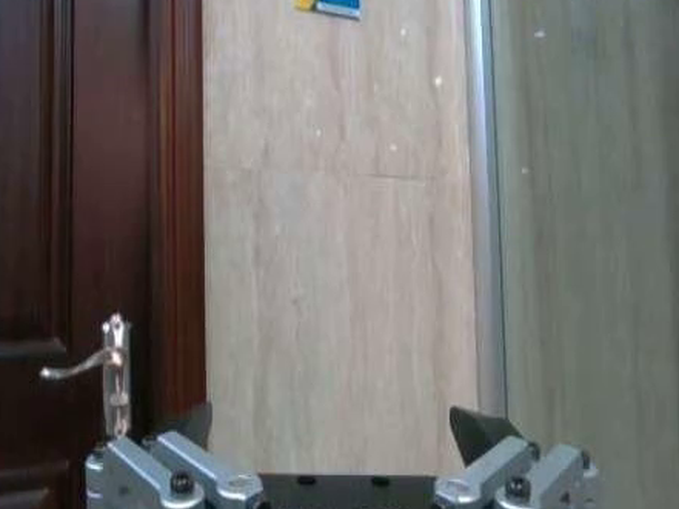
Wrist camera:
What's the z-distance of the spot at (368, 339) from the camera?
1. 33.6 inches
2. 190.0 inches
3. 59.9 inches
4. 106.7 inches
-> 1
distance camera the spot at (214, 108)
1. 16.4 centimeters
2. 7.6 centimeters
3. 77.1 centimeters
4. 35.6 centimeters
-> 3
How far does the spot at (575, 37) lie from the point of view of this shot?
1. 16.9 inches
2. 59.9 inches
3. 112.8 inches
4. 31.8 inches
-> 4
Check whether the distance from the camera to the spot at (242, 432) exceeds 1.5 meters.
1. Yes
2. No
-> 2
